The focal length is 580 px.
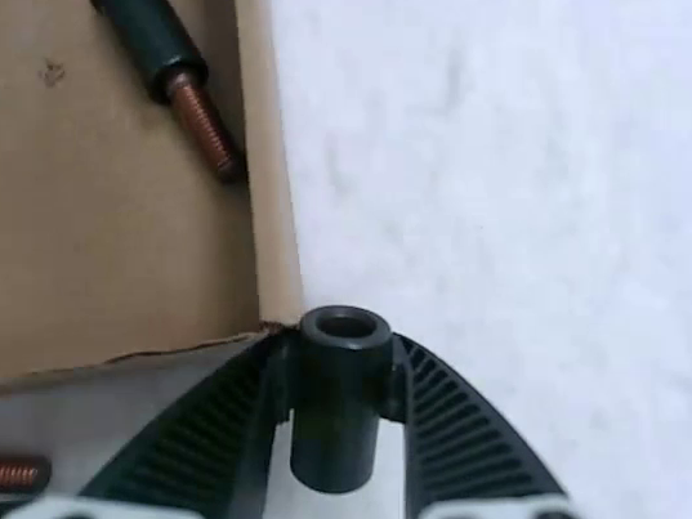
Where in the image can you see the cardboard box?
(267,138)

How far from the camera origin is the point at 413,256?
161 mm

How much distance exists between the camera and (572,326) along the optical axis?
15.4 cm

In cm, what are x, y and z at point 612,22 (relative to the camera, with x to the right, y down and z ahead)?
(7.7, -6.8, 16.6)

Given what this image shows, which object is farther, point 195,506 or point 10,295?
point 10,295

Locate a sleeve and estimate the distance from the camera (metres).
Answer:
(339, 398), 0.117 metres

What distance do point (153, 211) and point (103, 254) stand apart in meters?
0.018

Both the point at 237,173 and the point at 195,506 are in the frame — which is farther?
the point at 237,173

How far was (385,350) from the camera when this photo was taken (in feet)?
0.380

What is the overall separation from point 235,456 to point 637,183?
129mm

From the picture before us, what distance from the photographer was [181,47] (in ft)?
0.530

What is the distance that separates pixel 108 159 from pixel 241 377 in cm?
9.5

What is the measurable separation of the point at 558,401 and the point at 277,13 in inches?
5.36

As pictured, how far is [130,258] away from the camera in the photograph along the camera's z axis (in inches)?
6.52

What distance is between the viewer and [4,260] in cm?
16.9

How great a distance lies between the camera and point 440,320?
0.158 meters

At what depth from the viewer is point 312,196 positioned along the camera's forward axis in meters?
0.166

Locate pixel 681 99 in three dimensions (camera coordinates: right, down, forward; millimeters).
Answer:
(93, -45, 161)

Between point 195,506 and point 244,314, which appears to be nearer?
point 195,506
